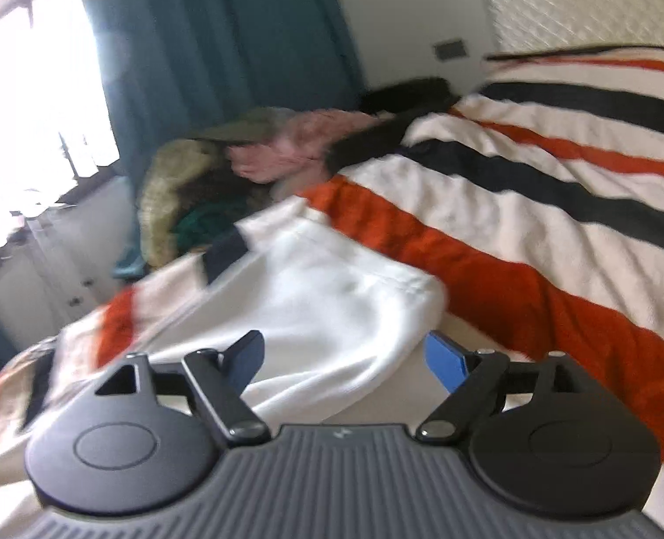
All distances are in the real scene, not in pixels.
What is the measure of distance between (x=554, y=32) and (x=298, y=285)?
101.3cm

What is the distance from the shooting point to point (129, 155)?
3.958ft

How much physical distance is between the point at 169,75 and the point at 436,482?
5.497ft

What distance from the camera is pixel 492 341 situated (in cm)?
20.8

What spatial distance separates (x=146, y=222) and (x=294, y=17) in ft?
4.291

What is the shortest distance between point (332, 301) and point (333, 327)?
0.027 metres

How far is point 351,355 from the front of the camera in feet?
0.771

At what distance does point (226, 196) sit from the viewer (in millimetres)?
1106

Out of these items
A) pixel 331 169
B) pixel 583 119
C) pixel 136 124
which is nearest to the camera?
pixel 583 119

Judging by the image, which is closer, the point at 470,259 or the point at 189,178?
the point at 470,259

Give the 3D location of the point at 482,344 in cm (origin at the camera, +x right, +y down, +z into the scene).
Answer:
(10.6, 5.4, 21.1)

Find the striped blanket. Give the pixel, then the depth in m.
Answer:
(536,232), 0.282 m

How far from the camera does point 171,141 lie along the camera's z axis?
1280 millimetres

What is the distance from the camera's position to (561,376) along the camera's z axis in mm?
71

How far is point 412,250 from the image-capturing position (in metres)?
0.342

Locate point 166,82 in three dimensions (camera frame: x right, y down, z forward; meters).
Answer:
(-0.782, -0.864, 1.195)

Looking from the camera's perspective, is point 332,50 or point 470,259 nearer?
point 470,259

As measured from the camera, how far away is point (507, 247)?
0.284 m
